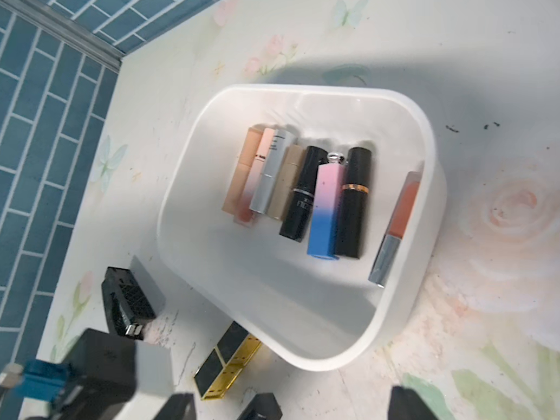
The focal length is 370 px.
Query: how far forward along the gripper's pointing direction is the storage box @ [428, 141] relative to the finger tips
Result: Approx. 0.131 metres.
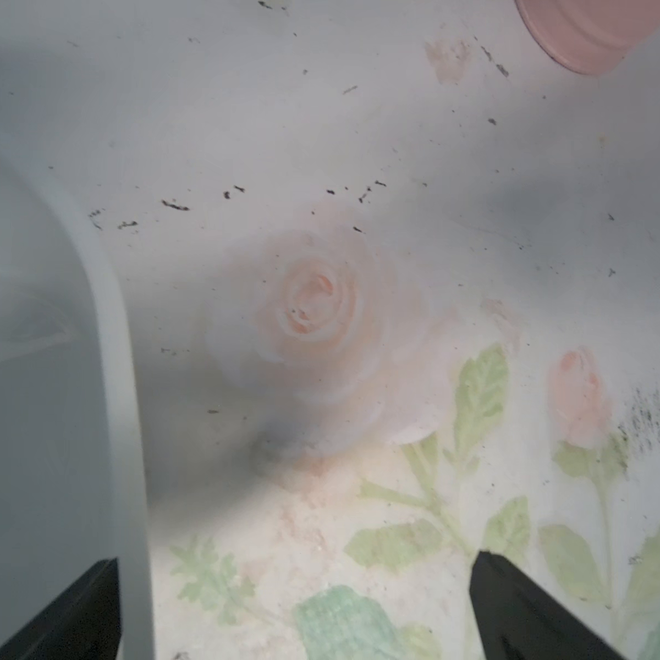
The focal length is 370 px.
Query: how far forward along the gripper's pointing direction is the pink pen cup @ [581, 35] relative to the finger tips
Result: Approx. 0.188 metres.
